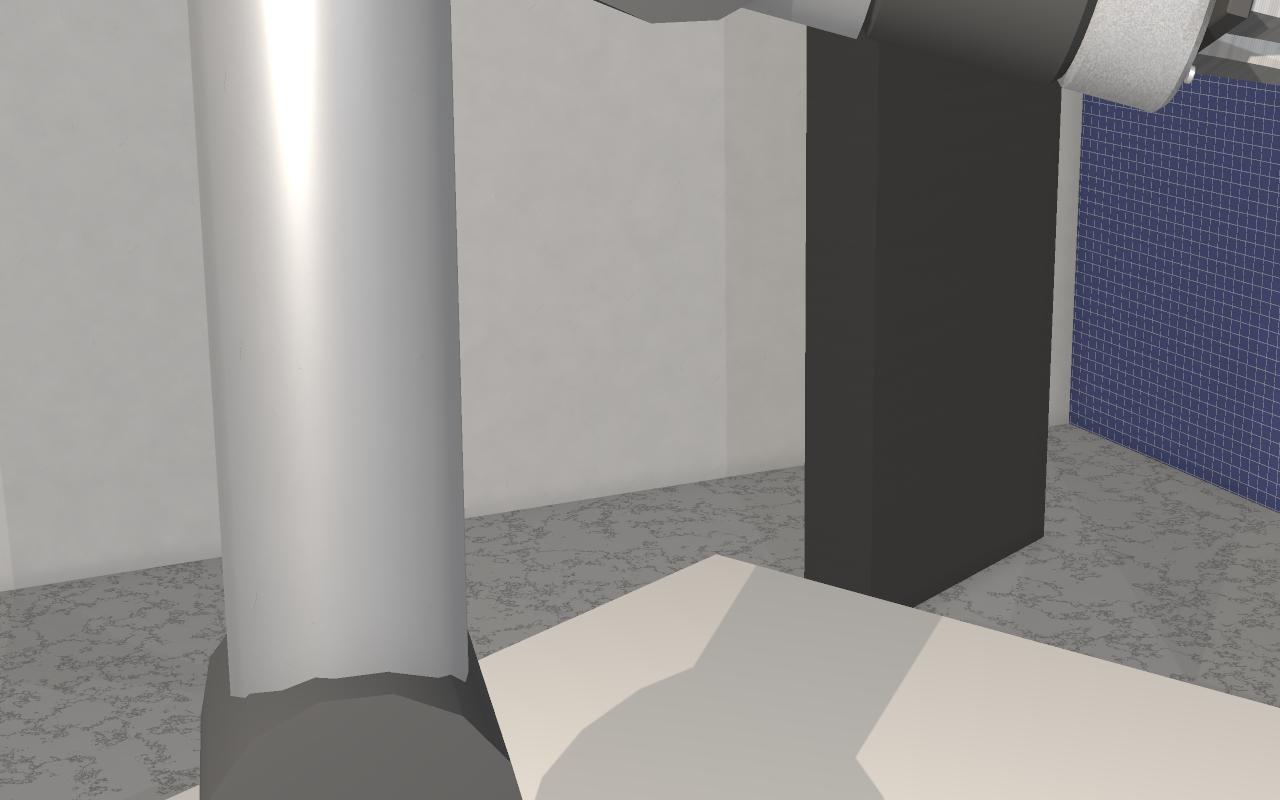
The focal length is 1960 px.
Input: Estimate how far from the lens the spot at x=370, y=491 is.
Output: Approx. 0.48 meters.
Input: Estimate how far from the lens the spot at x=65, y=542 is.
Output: Approx. 3.61 meters.
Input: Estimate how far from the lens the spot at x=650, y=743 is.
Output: Approx. 0.97 meters.
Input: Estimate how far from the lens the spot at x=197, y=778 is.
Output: Approx. 2.85 meters.
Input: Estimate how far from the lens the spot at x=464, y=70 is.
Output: Approx. 3.69 meters.
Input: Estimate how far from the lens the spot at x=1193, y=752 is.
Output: Approx. 0.95 meters.
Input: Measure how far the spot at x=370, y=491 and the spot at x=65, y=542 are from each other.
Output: Approx. 3.29 meters.
